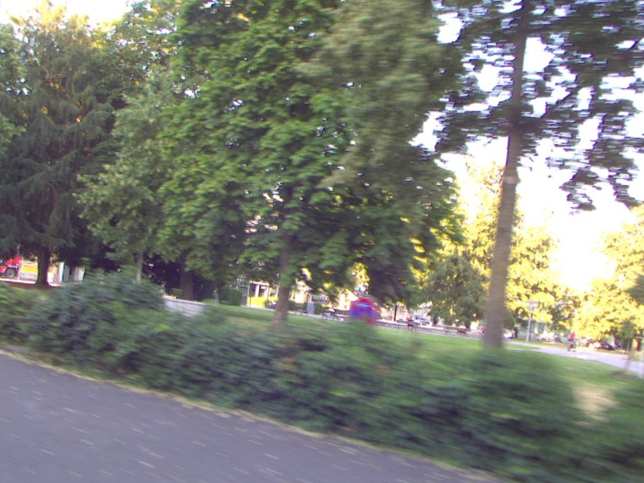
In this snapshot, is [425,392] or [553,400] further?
[425,392]

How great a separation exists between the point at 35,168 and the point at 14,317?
2200cm

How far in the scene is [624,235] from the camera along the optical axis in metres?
79.0

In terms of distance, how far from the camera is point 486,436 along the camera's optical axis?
5825 mm

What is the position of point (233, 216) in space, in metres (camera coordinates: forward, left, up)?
(17.34, 2.50, 0.66)

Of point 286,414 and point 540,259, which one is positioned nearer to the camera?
point 286,414

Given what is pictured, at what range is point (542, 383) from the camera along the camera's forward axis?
580 centimetres

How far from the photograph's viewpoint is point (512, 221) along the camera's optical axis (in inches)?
429

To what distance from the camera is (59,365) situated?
859 centimetres

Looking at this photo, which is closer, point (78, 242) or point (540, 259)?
point (78, 242)

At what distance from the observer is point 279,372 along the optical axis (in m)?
7.04

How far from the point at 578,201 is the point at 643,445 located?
26.9 feet

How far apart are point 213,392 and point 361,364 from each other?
198 centimetres

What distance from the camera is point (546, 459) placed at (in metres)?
5.69

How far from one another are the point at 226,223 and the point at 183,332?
39.4ft

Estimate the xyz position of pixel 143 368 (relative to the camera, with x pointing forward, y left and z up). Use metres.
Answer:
(7.88, 2.37, -1.61)

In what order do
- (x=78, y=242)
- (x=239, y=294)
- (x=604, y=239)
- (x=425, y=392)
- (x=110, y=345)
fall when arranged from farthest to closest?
(x=604, y=239) > (x=239, y=294) > (x=78, y=242) > (x=110, y=345) > (x=425, y=392)

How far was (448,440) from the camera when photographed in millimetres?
6040

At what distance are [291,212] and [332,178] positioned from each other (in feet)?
14.0

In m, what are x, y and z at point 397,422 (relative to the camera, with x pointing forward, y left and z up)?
(6.25, -0.77, -1.79)

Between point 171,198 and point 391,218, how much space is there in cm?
760

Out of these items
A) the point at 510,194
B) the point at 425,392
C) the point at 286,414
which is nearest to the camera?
the point at 425,392

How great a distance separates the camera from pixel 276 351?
7643 millimetres
